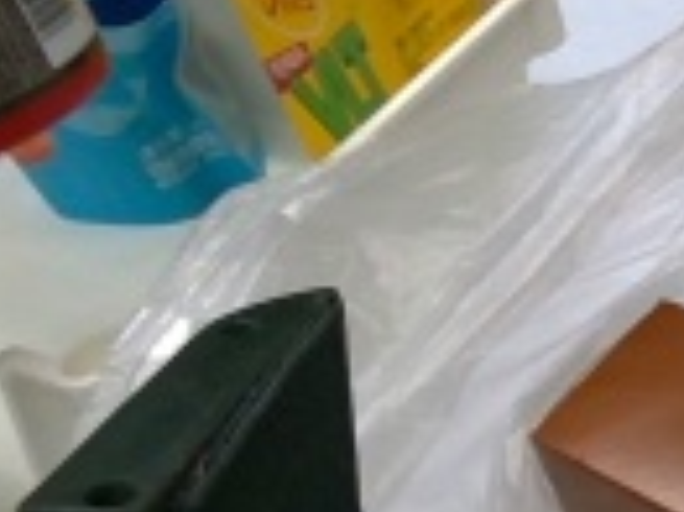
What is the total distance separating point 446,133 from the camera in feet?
0.80

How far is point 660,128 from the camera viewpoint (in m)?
0.24

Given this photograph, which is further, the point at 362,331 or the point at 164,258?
the point at 164,258

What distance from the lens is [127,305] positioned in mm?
436

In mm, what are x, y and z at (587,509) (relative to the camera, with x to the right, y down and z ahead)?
(52, 54, 236)

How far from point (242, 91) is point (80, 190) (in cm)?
7.3

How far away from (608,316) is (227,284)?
0.09m

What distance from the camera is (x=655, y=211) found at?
0.850 ft

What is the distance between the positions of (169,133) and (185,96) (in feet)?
0.05

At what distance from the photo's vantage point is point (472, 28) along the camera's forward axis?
36.4 cm

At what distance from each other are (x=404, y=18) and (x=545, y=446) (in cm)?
15.8

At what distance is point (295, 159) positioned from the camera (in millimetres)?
464

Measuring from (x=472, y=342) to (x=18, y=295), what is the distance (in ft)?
0.85

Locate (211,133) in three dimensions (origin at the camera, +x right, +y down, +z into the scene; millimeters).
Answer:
(-45, -45, 452)

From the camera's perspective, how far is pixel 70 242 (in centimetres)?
48.3

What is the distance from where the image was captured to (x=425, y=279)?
0.25m

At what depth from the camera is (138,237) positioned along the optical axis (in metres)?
0.47

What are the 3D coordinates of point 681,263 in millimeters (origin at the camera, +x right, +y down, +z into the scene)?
(83, 2, 271)

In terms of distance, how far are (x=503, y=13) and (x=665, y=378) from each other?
0.471 ft
